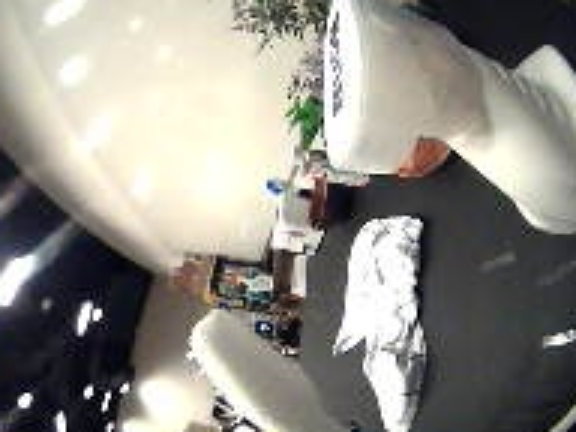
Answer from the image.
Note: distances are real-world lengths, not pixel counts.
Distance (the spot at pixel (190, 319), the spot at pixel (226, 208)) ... 4.60 metres
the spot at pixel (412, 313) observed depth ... 0.33 metres
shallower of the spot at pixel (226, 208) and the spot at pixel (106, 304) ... The spot at pixel (226, 208)
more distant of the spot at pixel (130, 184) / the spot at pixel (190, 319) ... The spot at pixel (190, 319)
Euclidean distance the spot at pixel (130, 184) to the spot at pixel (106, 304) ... 3.89 metres
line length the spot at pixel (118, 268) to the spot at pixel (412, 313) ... 5.36 metres
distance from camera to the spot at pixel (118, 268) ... 4.05 metres
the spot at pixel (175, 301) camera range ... 5.05 metres
